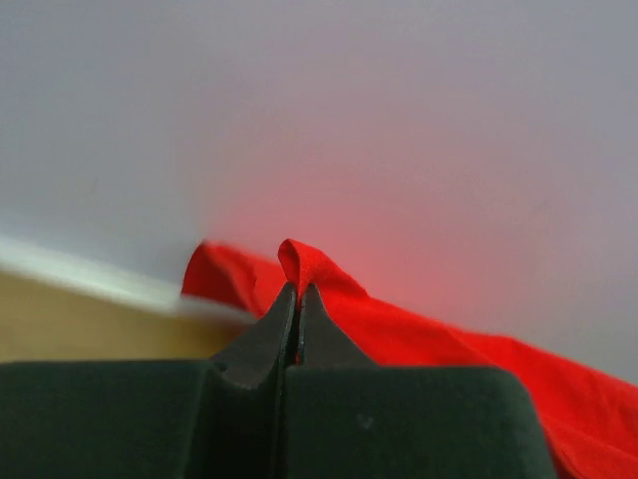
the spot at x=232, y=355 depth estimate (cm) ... 8.3
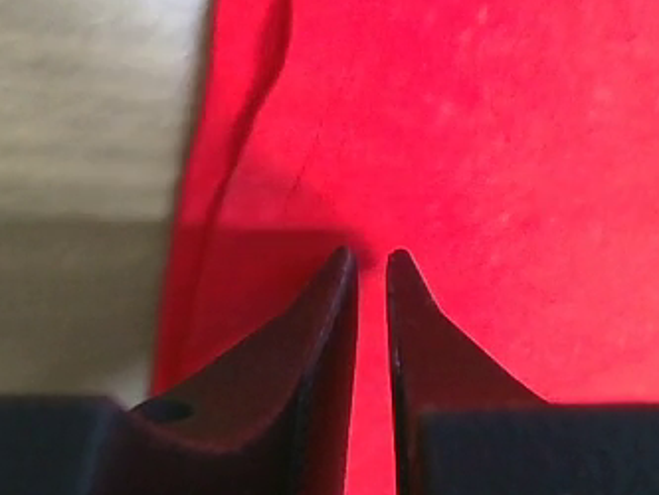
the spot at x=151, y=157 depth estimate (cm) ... 13.1
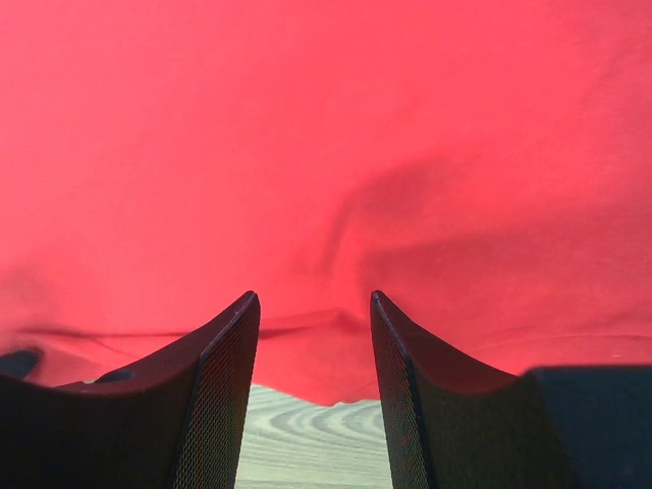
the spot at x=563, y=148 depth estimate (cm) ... 17.1
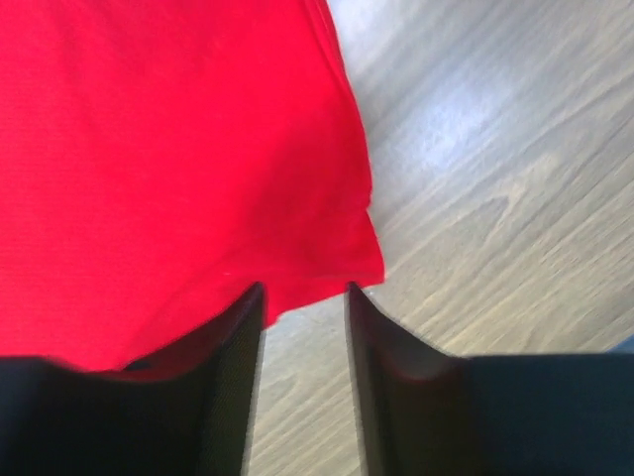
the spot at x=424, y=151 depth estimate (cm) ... 18.0
